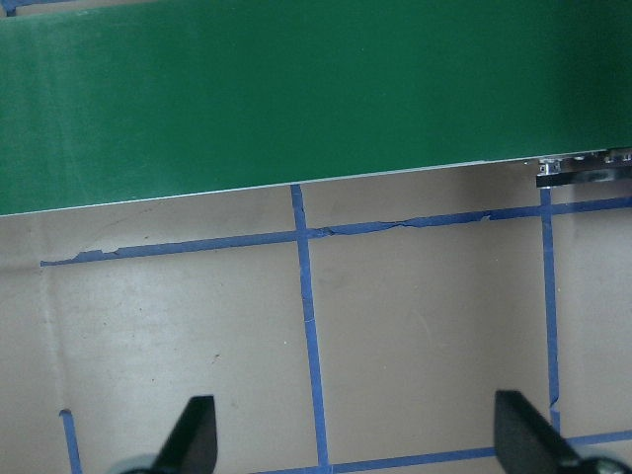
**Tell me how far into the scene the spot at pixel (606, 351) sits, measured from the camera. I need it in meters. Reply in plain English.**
The spot at pixel (606, 351) appears at a camera distance of 0.460 m.

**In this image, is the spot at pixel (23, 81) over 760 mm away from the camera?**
no

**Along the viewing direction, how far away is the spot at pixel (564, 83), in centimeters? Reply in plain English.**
The camera sees the spot at pixel (564, 83) at a depth of 36.0 cm.

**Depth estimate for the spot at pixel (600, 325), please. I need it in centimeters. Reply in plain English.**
The camera is separated from the spot at pixel (600, 325) by 45.7 cm.

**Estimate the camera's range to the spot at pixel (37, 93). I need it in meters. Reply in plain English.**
In camera coordinates, the spot at pixel (37, 93) has a depth of 0.356 m.

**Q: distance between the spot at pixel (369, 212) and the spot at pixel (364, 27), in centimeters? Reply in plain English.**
The direct distance between the spot at pixel (369, 212) and the spot at pixel (364, 27) works out to 16.3 cm.

